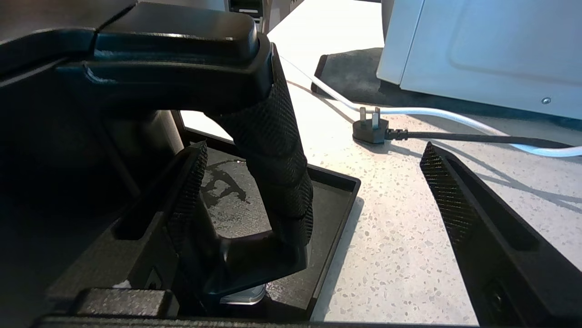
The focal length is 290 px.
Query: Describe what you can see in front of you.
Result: You are looking down at a pale speckled worktop, with a black tray on the left that has some wet-looking marks in it. A bulky black object with a textured, handle-like part stands over the tray, and an unconnected plug lies near a white cable further back. The corner of a pale, boxy metal object is at the top right, and your dark gripper fingers show along the lower edges.
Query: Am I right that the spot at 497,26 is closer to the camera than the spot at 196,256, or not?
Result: no
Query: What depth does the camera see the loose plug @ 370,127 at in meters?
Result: 0.321
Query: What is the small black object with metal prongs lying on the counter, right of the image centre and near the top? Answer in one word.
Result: Plug
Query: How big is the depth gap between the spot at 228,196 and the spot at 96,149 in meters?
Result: 0.189
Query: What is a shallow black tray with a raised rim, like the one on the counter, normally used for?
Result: It is normally used for holding things or catching drips and spills.
